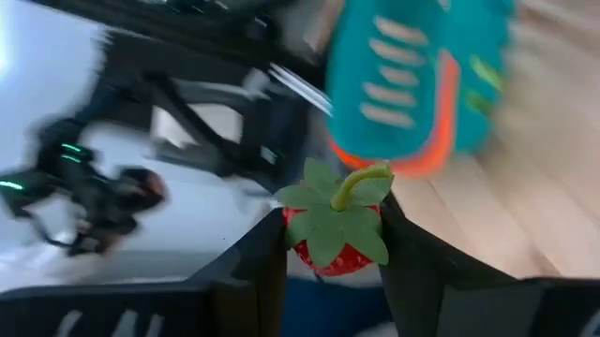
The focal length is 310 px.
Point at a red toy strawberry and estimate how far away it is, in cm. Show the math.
Position in the image: (332, 205)
Edges: (329, 276), (334, 175)
Size in the image = √((334 - 329)² + (276 - 175)²) = 101 px
True size ≈ 3.3 cm
Distance = focal length · true size / size in the image = 310 · 3.3 / 101 = 10.1 cm
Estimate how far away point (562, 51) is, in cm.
23.5
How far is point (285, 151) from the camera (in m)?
0.71
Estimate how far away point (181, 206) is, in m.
3.17
